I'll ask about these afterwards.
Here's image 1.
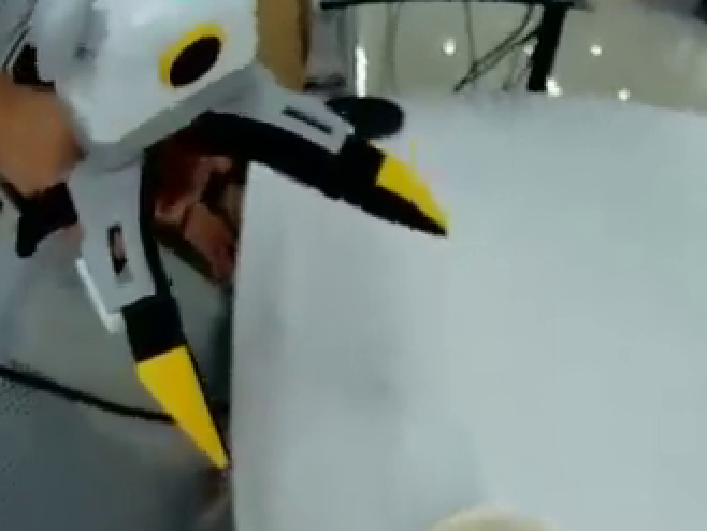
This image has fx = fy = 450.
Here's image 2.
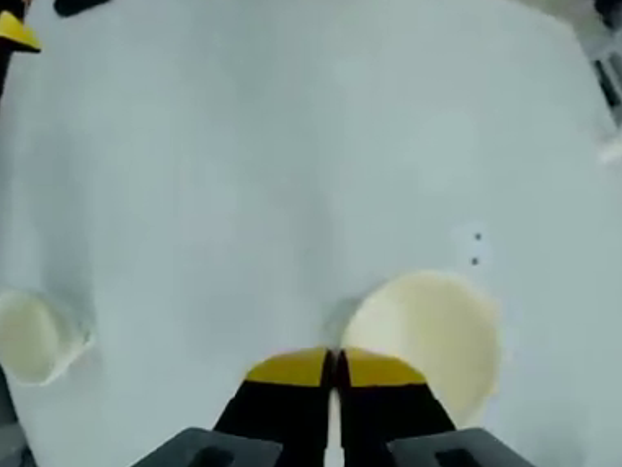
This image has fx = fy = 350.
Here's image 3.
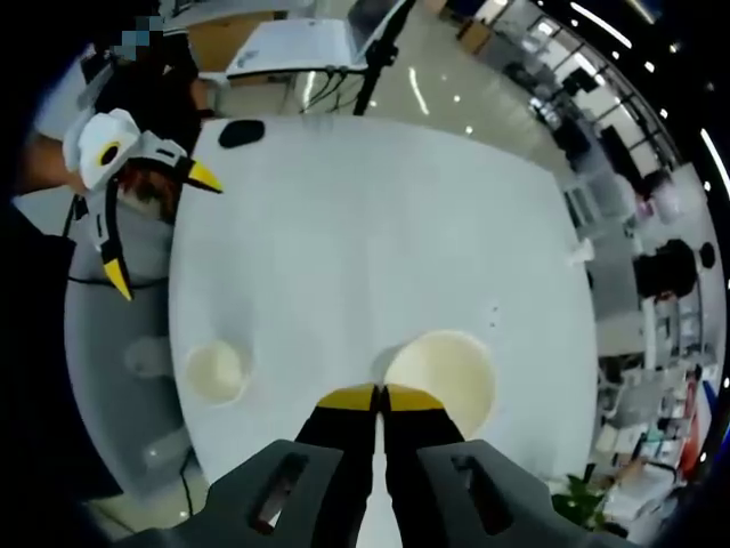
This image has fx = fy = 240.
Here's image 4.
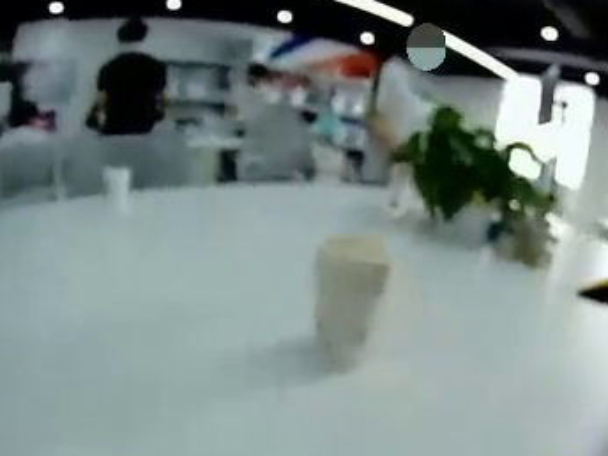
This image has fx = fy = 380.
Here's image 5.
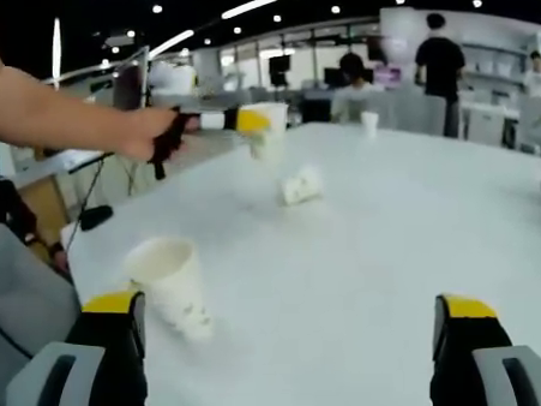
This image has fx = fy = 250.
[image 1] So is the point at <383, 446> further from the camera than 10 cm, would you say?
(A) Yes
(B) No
(A)
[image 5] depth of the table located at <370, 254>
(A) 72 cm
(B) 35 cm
(B)
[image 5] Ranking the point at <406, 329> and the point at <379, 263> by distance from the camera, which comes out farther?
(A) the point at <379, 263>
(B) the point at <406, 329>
(A)
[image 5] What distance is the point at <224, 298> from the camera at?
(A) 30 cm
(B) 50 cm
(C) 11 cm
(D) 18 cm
(A)
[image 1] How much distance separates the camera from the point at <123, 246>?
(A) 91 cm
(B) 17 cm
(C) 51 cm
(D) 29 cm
(B)
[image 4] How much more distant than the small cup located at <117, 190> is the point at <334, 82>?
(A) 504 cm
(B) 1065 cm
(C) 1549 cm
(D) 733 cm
(A)
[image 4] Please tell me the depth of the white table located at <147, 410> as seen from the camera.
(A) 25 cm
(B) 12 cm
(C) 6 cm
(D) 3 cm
(A)
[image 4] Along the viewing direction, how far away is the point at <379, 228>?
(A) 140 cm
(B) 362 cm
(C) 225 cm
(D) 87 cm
(D)
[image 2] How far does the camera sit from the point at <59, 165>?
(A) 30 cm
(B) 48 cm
(A)
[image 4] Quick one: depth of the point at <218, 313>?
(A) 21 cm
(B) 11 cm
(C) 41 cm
(C)
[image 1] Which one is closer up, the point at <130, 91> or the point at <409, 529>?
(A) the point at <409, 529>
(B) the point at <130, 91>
(B)
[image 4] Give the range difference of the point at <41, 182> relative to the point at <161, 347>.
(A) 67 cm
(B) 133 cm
(B)
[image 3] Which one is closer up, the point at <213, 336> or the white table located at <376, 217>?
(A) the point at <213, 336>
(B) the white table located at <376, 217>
(A)
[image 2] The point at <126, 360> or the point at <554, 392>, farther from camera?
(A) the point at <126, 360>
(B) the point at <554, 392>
(B)
